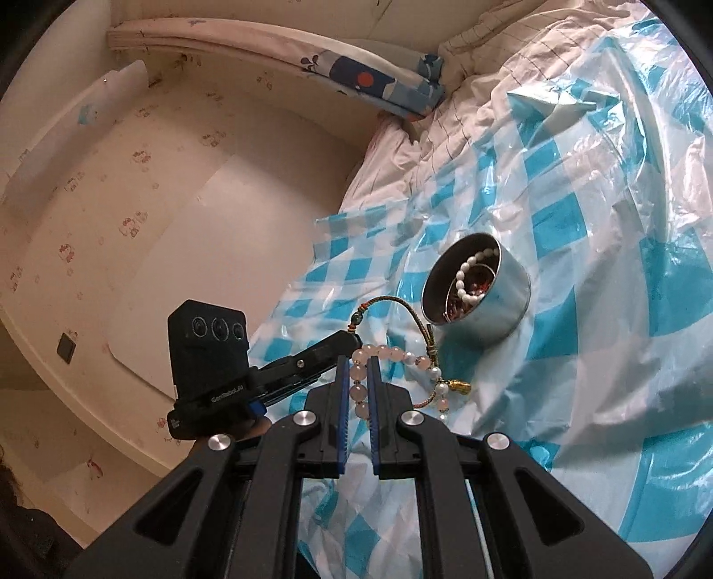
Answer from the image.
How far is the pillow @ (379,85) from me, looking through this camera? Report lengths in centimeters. Approximately 68.7 cm.
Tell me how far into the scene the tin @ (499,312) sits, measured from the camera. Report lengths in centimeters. 19.2 cm or so.
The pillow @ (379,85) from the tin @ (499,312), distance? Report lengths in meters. 0.860 m
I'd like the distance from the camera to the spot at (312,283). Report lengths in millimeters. Around 635 mm.
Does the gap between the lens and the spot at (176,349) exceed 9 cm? yes
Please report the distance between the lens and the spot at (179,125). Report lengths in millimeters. Roughly 883 mm from the viewpoint.
